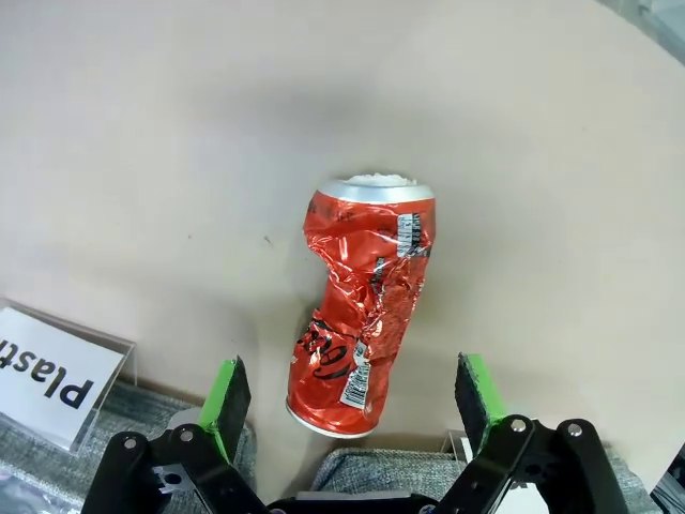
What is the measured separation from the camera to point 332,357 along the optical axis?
0.182 meters

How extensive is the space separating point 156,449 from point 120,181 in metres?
0.158

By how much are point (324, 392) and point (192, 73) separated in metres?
0.178

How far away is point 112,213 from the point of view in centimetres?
19.4

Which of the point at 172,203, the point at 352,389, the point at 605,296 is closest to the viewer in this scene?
the point at 352,389

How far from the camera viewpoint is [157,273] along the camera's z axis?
0.204 metres

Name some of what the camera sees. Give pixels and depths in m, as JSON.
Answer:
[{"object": "red can", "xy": [364, 311], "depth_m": 0.172}]

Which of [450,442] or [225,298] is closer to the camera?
[225,298]

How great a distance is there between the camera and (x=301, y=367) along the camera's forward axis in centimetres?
19.1

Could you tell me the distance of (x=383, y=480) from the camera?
0.201 m

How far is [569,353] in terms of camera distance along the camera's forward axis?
227mm

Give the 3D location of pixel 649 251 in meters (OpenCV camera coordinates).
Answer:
(0.215, -0.009, 0.211)

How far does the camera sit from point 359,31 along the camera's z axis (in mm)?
176

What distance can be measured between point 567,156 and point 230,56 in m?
0.197

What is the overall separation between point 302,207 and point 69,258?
0.152 m

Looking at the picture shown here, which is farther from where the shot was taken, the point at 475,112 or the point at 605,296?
the point at 605,296

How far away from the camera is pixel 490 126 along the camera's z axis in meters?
0.190

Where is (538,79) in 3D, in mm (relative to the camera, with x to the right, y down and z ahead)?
(112, -105, 184)
